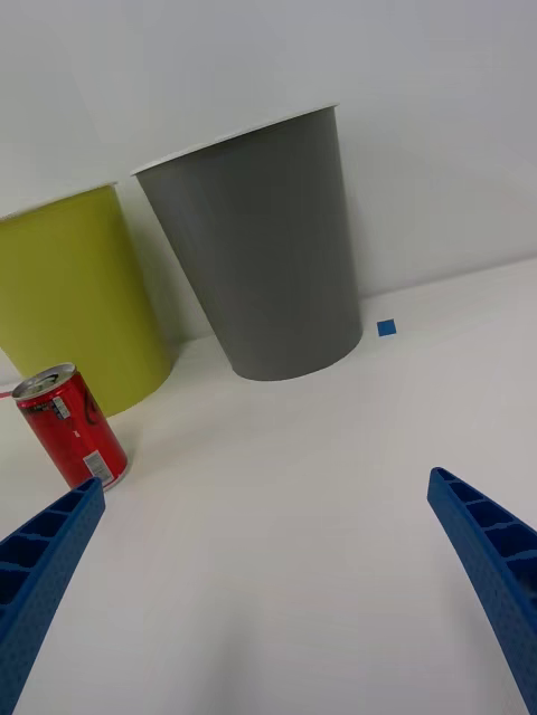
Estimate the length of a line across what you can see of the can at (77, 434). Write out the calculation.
Real size ≈ 11.3 cm
Edges: (34, 375), (114, 484)
Size in pixels = √((114 − 34)² + (484 − 375)²) = 135 px
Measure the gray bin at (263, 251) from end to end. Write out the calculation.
Real size ≈ 23.2 cm
Edges: (231, 134), (307, 375)
Size in pixels = √((307 − 231)² + (375 − 134)²) = 253 px
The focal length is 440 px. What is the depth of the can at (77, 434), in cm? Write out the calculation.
Distance = focal length × real size / size in pixels = 440 × 11.3 / 135 = 36.8 cm
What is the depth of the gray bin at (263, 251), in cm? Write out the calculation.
Distance = focal length × real size / size in pixels = 440 × 23.2 / 253 = 40.3 cm
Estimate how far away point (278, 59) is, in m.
0.469
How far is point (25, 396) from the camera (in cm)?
33.1
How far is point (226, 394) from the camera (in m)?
0.462
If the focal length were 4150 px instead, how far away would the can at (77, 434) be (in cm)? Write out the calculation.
Distance = focal length × real size / size in pixels = 4150 × 11.3 / 135 = 347.4 cm
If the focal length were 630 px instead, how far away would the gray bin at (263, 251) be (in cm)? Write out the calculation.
Distance = focal length × real size / size in pixels = 630 × 23.2 / 253 = 57.8 cm
